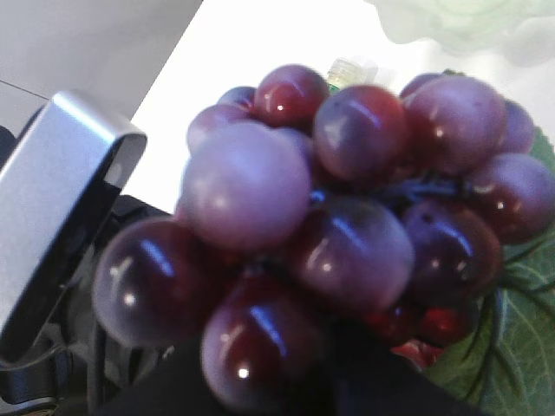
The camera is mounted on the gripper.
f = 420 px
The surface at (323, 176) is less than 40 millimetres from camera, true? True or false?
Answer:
false
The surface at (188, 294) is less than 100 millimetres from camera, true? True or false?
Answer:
true
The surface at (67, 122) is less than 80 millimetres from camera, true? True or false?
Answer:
false
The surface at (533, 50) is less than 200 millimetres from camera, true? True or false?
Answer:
false
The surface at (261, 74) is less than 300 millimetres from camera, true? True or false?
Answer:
false
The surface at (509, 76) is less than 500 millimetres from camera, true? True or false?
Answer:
true
